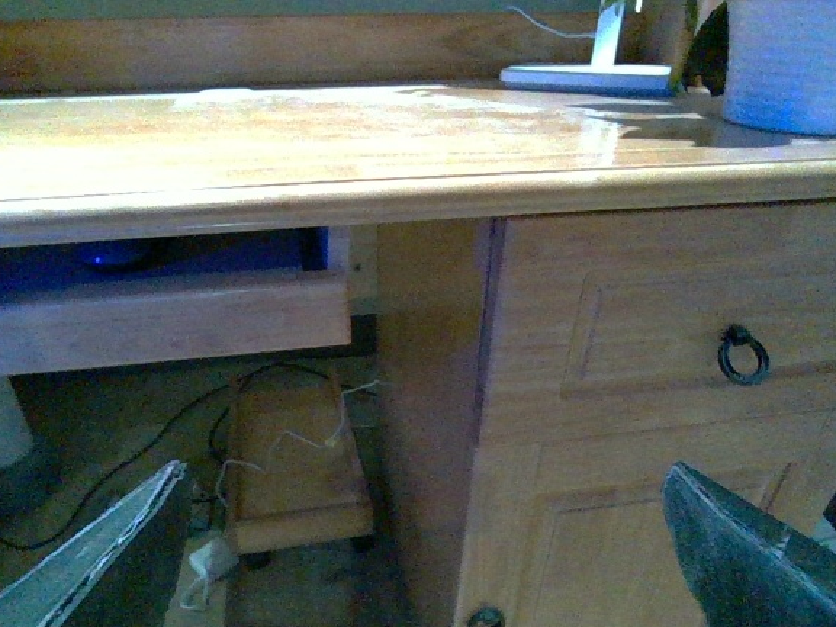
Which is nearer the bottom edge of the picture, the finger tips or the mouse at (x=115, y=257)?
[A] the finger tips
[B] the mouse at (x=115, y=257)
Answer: [A] the finger tips
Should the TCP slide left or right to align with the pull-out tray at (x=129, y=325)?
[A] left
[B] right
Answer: [A] left
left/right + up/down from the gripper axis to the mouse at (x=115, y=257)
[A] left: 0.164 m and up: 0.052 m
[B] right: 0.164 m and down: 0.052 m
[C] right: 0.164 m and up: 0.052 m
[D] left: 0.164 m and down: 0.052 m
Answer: [D] left: 0.164 m and down: 0.052 m
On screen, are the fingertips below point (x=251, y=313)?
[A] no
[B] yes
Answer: [B] yes
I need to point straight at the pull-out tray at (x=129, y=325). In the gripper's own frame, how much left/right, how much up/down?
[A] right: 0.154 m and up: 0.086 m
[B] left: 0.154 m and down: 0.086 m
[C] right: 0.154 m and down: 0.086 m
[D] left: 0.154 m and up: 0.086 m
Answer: [B] left: 0.154 m and down: 0.086 m
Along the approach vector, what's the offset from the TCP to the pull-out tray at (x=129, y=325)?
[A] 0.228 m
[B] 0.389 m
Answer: [A] 0.228 m
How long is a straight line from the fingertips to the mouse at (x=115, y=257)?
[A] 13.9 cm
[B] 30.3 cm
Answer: [B] 30.3 cm
